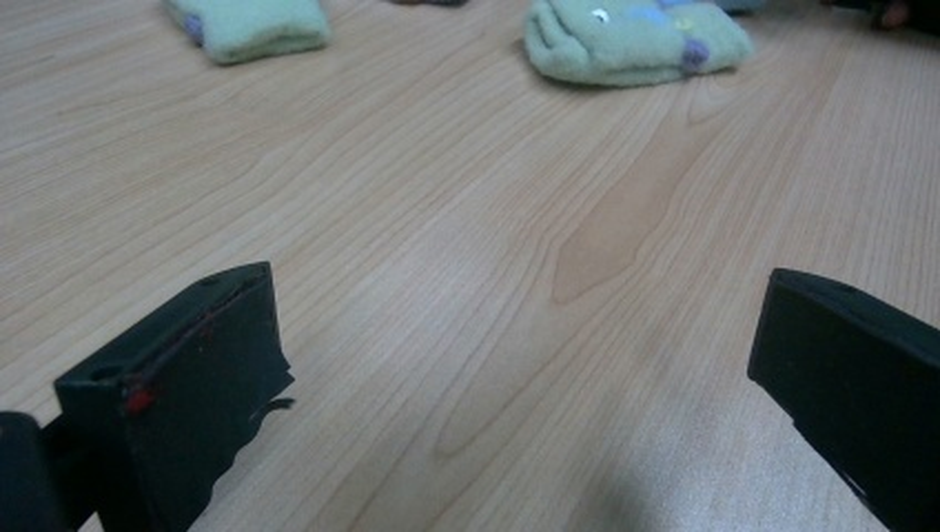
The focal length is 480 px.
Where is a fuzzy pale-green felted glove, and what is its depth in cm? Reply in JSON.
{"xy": [617, 43], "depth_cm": 23.0}
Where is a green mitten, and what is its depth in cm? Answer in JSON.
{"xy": [247, 29], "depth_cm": 23.6}
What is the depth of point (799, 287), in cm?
7.8
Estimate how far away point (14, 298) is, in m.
0.143
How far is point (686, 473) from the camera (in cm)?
11.6
